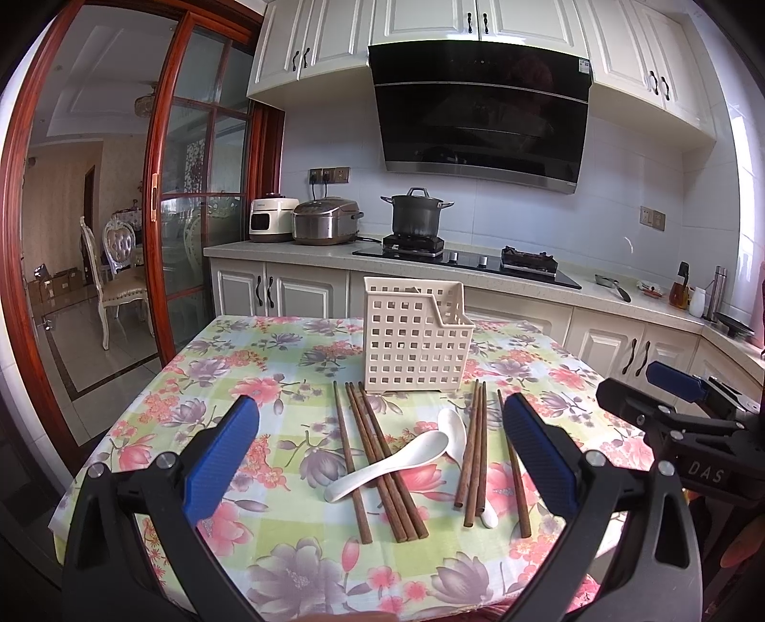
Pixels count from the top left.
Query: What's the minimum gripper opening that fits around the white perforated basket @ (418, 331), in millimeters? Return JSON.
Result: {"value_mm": 145}
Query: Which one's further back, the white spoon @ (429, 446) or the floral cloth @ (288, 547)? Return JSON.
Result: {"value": "white spoon"}
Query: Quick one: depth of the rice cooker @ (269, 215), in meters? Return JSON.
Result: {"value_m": 1.293}
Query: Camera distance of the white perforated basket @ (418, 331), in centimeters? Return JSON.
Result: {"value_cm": 38.0}
